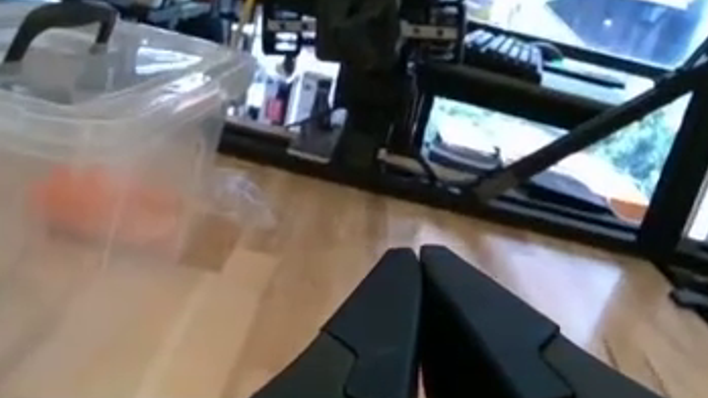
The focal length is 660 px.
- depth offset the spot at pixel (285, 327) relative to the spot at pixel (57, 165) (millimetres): 138
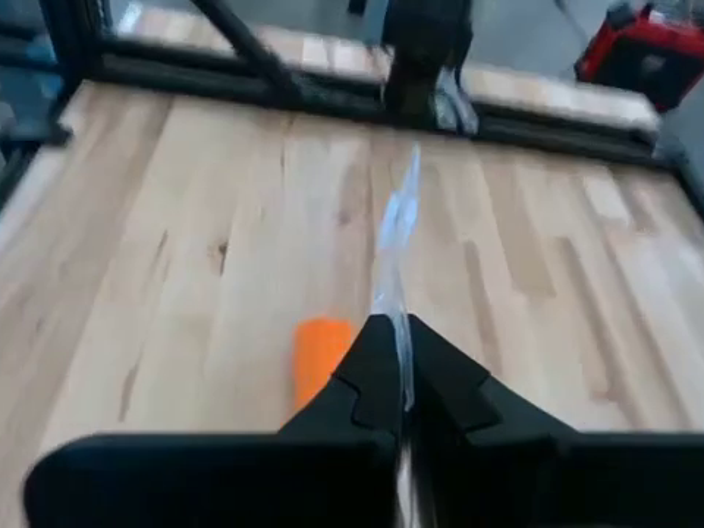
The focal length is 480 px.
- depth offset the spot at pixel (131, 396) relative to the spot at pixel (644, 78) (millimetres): -1949
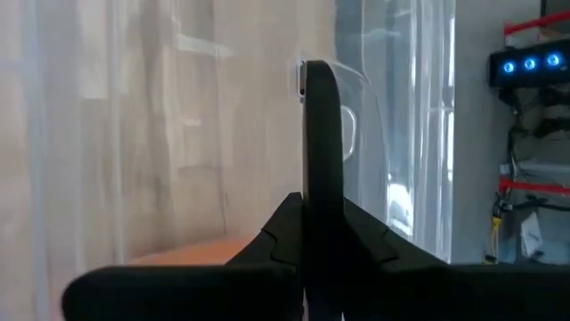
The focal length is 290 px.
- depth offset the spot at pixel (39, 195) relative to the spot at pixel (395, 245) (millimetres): 123
